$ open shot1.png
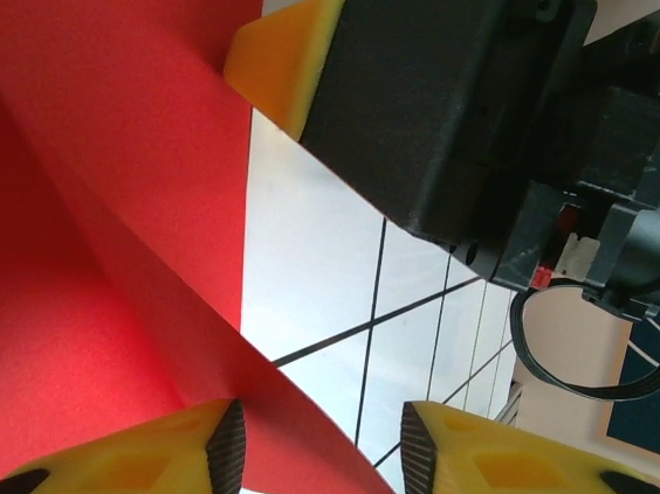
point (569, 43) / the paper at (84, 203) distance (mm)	117
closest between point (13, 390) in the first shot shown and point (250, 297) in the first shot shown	point (13, 390) in the first shot shown
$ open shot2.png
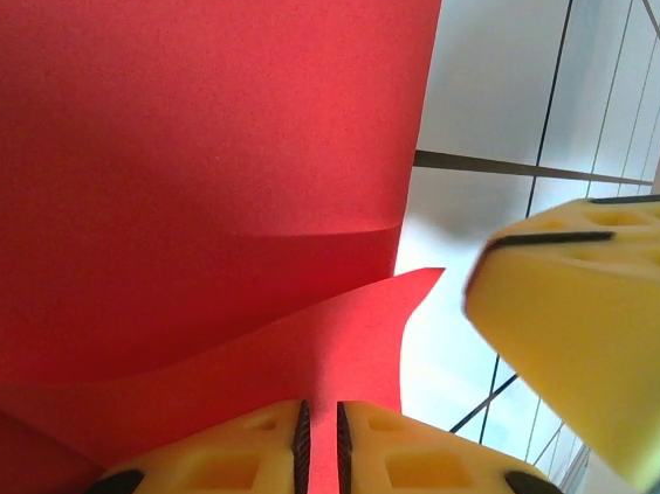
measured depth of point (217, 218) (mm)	71
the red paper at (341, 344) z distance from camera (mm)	103
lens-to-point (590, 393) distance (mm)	74
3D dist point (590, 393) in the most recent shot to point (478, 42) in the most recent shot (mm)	93
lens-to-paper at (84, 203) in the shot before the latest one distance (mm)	110
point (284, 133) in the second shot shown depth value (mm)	78
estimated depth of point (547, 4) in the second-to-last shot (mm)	101
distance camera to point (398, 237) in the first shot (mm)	250
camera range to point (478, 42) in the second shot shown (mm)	124
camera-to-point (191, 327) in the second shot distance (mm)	72
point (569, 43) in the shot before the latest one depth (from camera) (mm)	103
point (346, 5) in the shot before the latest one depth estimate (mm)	101
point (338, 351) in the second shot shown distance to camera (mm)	102
